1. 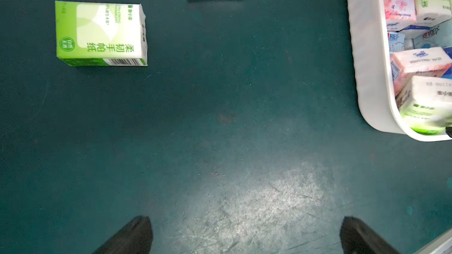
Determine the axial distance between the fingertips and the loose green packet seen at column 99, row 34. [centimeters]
13.7

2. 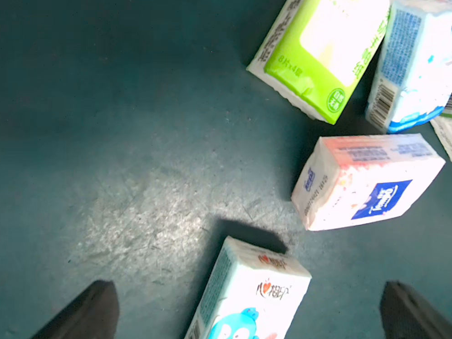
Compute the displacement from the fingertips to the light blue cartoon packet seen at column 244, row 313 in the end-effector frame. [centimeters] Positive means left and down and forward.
0.4, 6.8, 4.2

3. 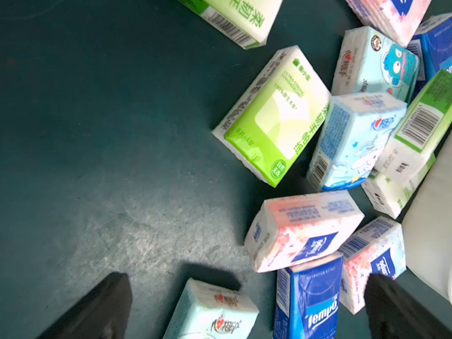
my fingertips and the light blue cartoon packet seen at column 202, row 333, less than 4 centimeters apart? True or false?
false

